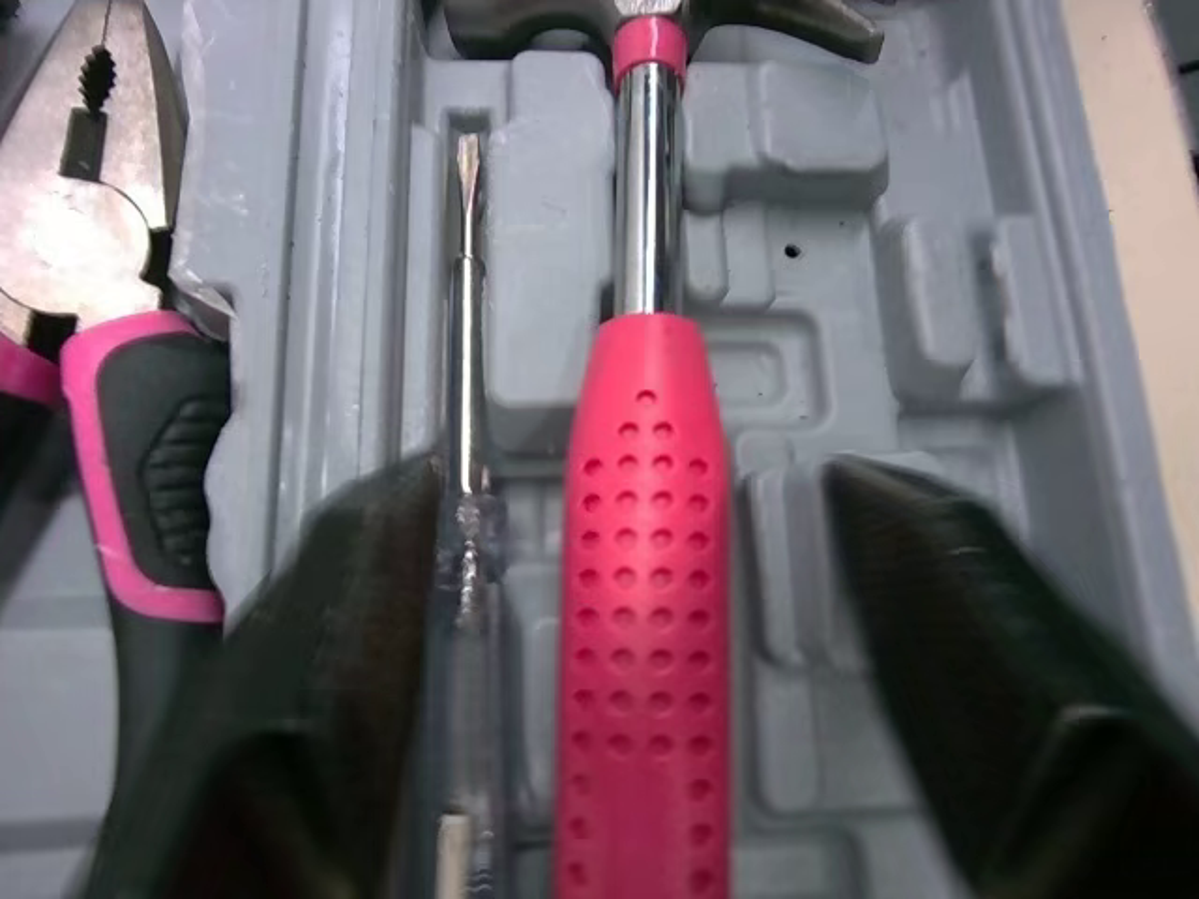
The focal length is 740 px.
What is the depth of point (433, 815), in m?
0.097
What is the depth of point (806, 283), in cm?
12.6
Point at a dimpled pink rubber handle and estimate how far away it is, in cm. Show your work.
Position in the image: (643, 688)
Edges: (563, 606), (726, 608)
Apparent size = sqrt((726 - 563)^2 + (608 - 606)^2) = 163 px
Physical size ≈ 2.0 cm
Depth = focal length * physical size / apparent size = 740 * 2.0 / 163 = 9.1 cm
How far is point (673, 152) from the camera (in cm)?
11.4
